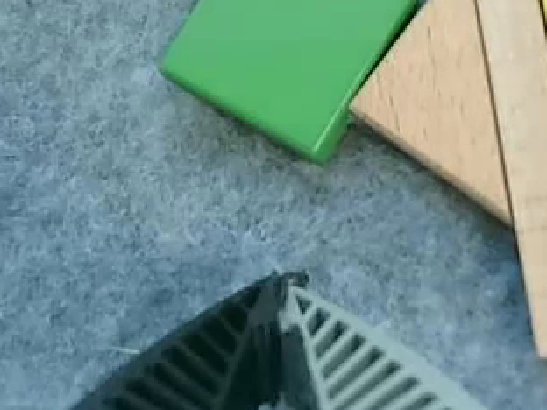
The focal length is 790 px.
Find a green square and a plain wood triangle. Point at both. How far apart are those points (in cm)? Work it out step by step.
Green square: pixel (291, 23), depth ≈ 14.5 cm
Plain wood triangle: pixel (428, 97), depth ≈ 13.8 cm
Gap in the image plane ≈ 2.8 cm
Depth gap = 14.5 - 13.8 = 0.7 cm
Distance = √(gap in the image plane² + depth gap²) = √(2.8² + 0.7²) = 2.9 cm
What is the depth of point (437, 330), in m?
0.140
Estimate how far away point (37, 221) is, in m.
0.164
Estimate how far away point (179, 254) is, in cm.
15.5
